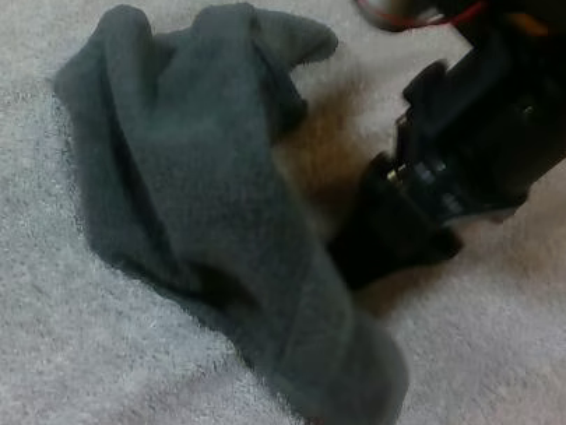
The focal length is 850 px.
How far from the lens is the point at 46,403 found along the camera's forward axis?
0.327 metres

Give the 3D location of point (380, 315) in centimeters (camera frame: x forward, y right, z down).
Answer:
(38.9, 4.5, 4.7)

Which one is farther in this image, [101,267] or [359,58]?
[359,58]

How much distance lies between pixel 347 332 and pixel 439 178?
0.071m

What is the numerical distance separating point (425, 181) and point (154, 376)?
0.135m

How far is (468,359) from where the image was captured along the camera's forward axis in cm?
38.8

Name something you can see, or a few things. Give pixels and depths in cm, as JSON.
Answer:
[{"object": "crumpled towel", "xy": [193, 188], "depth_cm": 33.1}]

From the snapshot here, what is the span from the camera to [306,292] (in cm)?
33.3

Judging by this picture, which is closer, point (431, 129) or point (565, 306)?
point (431, 129)

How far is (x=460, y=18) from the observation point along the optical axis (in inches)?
12.50

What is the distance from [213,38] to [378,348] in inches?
6.00

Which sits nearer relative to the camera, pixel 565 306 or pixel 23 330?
pixel 23 330

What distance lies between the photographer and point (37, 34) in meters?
0.440

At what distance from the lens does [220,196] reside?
326 millimetres

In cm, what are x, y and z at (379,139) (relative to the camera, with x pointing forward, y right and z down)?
(45.6, 5.1, -3.9)

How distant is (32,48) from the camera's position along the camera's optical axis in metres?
0.434

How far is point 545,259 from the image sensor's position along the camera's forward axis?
1.431 feet

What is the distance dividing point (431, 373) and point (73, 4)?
0.267 metres
